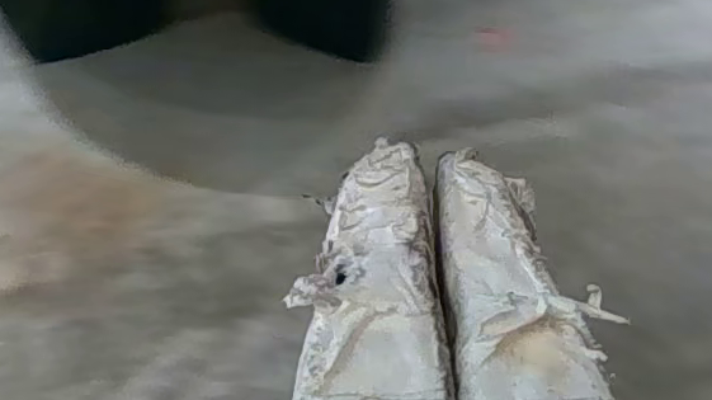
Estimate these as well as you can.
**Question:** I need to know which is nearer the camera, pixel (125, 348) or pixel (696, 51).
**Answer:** Pixel (125, 348), I think.

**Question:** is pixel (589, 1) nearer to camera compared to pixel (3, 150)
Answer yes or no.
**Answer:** no

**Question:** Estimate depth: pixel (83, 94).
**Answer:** The depth is 117 cm.

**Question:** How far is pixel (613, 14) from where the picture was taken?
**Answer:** Approximately 125 cm.

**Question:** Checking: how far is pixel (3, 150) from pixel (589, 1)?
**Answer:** Roughly 89 cm in a straight line.

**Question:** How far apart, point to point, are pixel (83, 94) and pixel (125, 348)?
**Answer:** About 46 cm, straight-line.

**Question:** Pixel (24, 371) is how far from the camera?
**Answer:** 85 cm or so.

